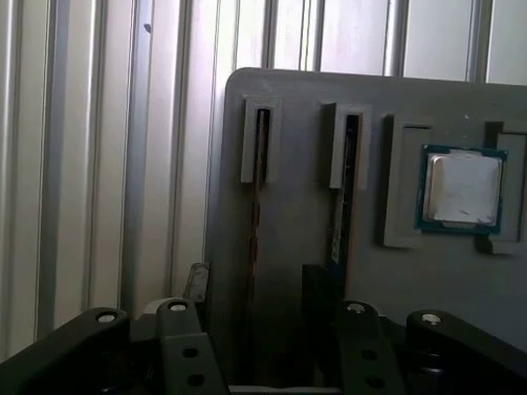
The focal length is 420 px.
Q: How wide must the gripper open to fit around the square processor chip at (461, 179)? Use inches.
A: about 1.4 in
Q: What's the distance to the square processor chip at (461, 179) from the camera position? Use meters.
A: about 0.175 m
